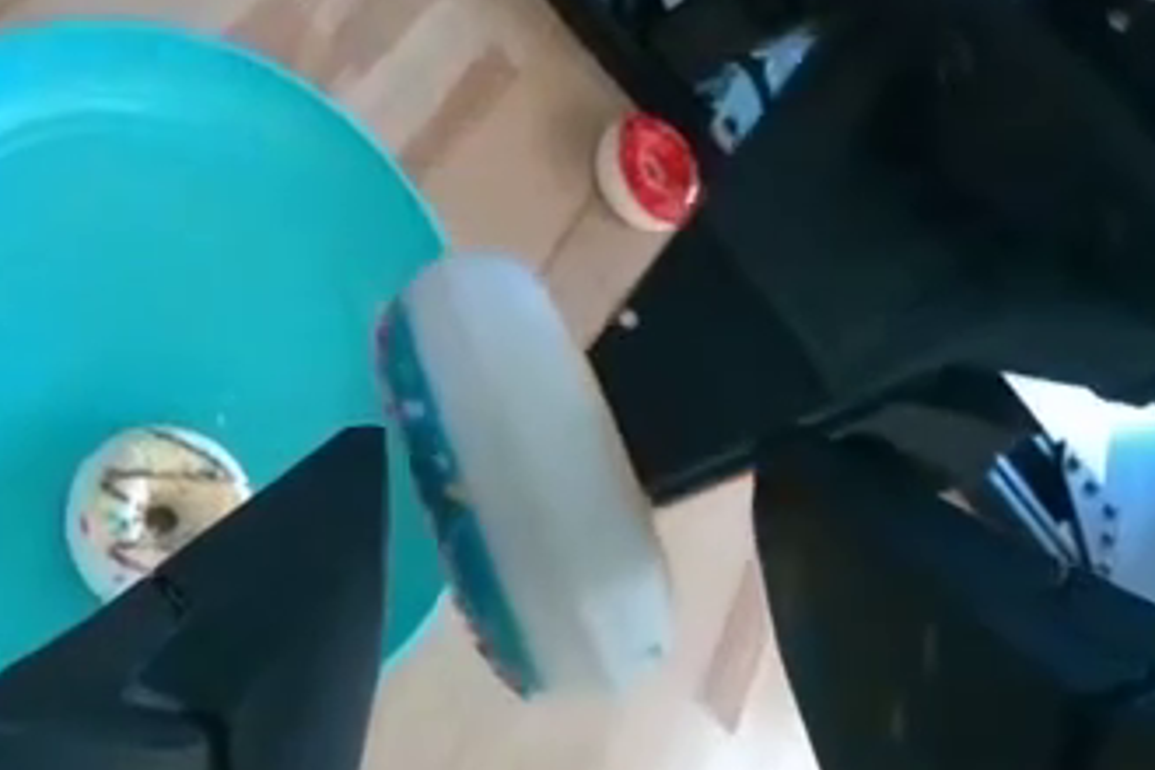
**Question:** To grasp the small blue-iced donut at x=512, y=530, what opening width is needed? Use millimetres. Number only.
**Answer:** 20

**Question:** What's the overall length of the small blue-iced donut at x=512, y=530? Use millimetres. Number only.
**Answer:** 46

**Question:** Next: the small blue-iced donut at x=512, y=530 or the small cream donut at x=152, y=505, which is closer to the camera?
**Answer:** small blue-iced donut

